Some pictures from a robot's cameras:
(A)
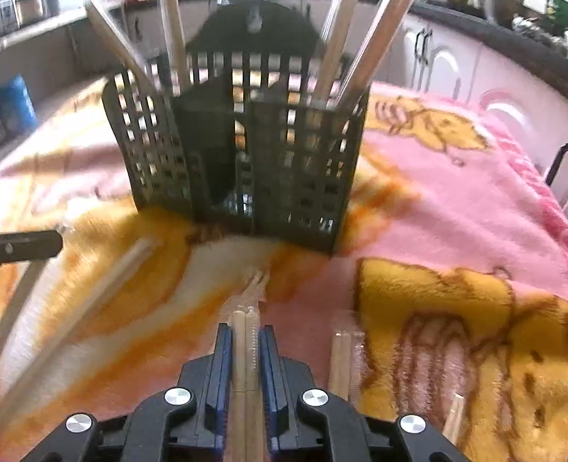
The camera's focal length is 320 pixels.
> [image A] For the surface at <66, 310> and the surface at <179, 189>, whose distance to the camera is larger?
The surface at <179, 189>, I'd say.
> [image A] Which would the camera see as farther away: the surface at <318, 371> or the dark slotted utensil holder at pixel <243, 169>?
Looks like the dark slotted utensil holder at pixel <243, 169>.
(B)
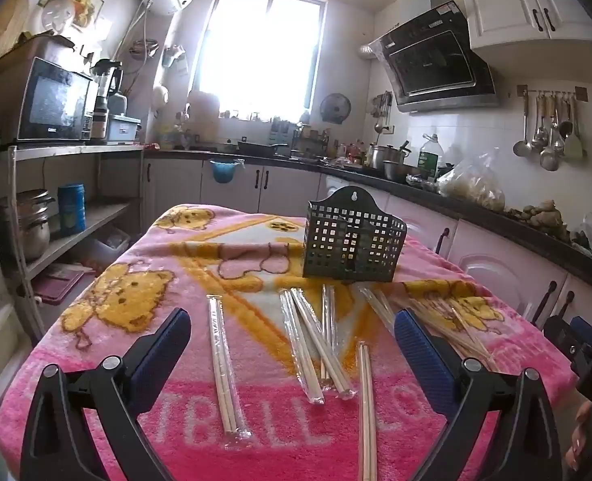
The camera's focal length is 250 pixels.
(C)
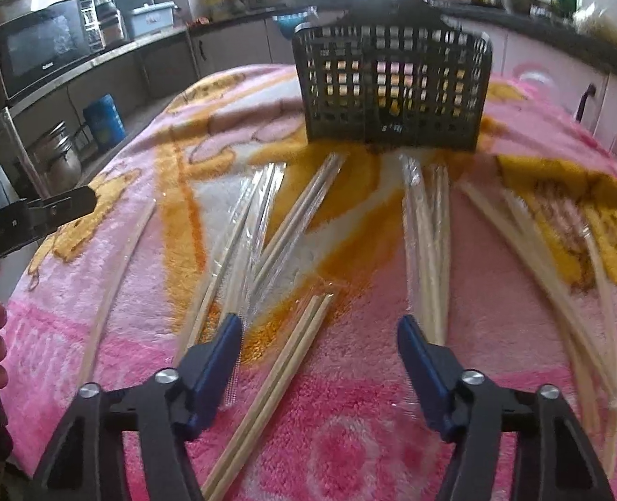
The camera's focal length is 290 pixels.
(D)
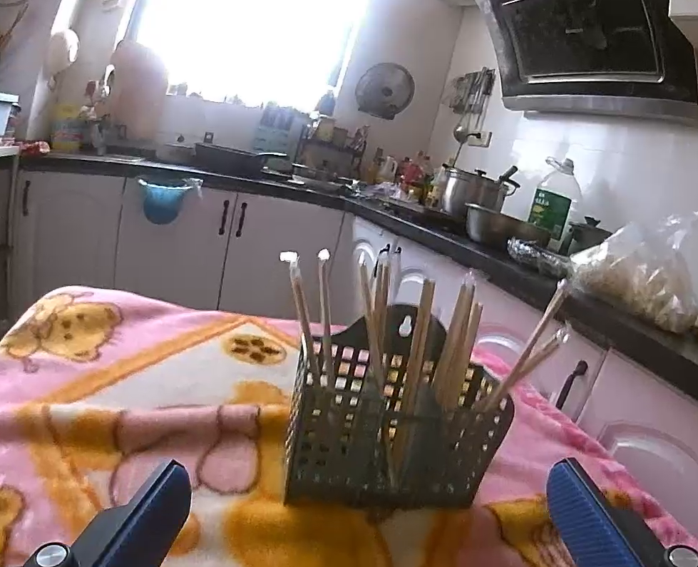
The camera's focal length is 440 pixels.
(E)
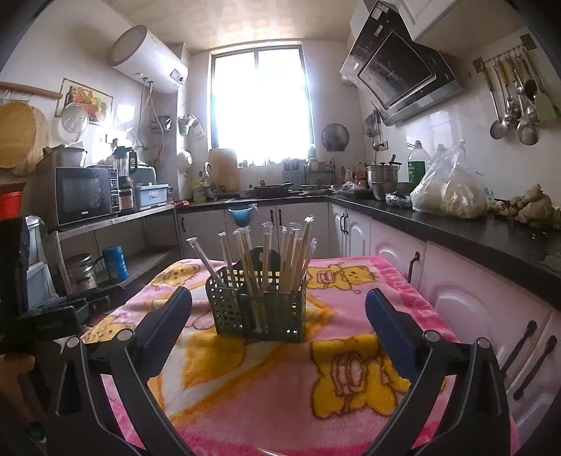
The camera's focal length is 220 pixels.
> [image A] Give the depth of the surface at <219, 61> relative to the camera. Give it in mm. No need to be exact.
Around 221mm.
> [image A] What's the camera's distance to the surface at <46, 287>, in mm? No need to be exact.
191mm or so.
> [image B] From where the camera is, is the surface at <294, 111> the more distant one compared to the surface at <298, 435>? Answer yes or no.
yes
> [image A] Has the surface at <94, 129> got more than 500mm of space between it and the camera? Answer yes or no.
no
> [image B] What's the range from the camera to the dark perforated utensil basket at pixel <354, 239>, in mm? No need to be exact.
Estimated at 416mm.
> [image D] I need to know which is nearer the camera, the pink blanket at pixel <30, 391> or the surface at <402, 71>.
I'd say the pink blanket at pixel <30, 391>.
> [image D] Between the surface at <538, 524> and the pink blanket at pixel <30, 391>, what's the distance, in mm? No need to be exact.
They're about 521mm apart.
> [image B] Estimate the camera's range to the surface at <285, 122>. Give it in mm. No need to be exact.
Around 2066mm.
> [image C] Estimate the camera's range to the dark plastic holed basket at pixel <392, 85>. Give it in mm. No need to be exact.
About 222mm from the camera.
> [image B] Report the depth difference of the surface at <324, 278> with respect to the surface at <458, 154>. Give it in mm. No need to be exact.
Roughly -743mm.
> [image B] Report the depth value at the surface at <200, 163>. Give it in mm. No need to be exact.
I'd say 1507mm.
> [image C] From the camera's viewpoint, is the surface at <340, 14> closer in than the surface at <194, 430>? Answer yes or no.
no
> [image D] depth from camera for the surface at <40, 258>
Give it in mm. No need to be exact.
The depth is 1308mm.
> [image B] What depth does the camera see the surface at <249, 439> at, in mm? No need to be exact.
The depth is 143mm.
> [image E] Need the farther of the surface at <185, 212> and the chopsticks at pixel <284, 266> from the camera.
Farther: the surface at <185, 212>
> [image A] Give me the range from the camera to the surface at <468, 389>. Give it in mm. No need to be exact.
150mm.
